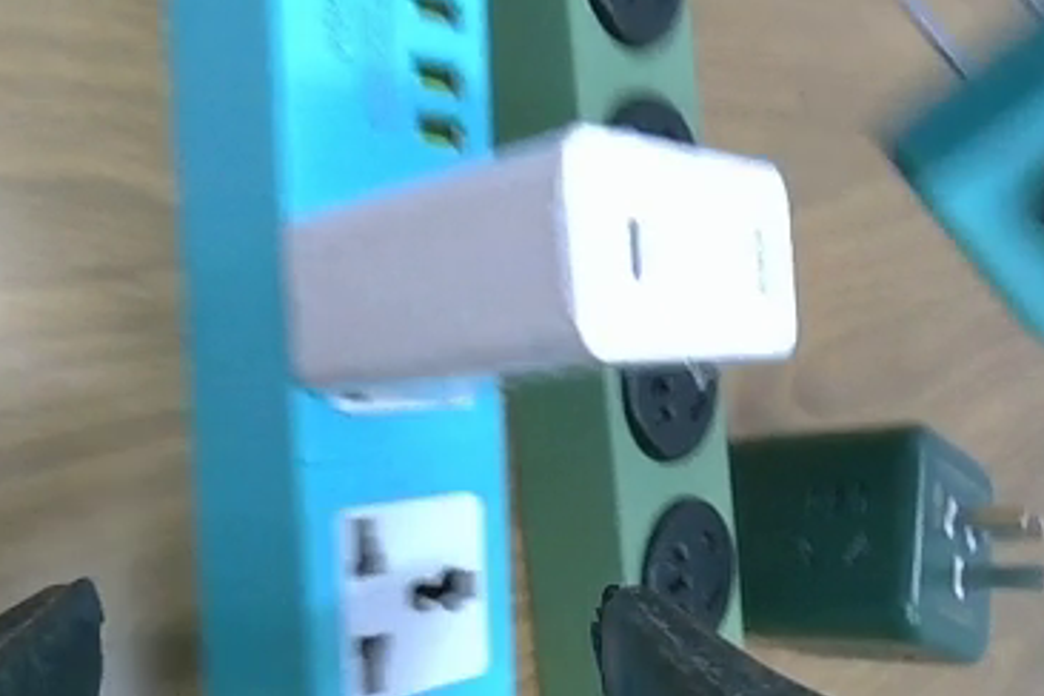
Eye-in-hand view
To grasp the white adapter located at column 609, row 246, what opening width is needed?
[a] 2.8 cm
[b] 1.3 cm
a
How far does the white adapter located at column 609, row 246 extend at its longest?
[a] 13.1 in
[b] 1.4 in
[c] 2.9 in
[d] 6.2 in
c
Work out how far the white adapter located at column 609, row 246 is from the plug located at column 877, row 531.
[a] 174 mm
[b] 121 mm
a
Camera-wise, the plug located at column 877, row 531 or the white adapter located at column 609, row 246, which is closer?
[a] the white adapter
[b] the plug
a
